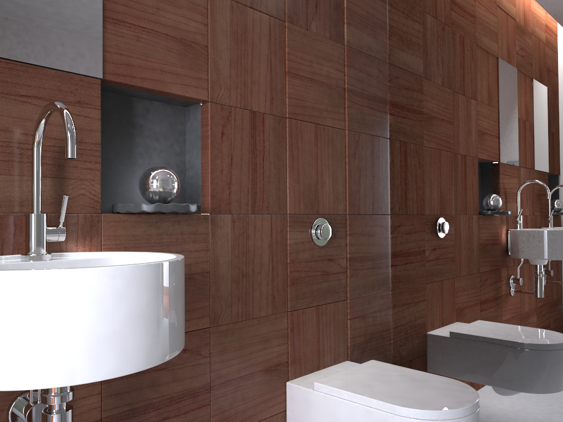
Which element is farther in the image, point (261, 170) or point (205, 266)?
point (261, 170)

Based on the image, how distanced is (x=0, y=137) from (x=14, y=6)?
28cm

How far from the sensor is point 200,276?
1.34m

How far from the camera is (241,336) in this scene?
4.75 feet

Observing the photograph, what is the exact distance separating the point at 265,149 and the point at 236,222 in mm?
259

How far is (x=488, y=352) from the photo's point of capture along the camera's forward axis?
68.7 inches

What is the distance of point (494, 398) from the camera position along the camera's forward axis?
1728 millimetres

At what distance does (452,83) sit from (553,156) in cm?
46

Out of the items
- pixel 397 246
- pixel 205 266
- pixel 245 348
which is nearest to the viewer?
pixel 205 266

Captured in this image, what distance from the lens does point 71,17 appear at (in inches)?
43.2

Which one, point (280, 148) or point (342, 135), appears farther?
point (342, 135)

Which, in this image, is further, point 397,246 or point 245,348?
point 397,246

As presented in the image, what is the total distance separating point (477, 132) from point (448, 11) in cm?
49

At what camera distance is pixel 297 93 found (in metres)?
1.64

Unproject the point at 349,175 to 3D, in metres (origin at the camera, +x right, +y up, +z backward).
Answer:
(0.25, 0.13, -1.83)

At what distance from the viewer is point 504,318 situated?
5.60 feet

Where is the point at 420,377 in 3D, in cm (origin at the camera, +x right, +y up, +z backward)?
(44, -52, -153)

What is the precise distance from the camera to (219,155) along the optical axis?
4.60ft

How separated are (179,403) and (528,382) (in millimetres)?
1164

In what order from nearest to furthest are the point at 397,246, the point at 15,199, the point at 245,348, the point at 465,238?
the point at 15,199 < the point at 245,348 < the point at 465,238 < the point at 397,246

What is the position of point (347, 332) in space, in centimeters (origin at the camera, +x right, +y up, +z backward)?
(24, -45, -181)

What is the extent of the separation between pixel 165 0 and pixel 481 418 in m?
1.73

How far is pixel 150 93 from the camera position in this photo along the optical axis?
1302 mm
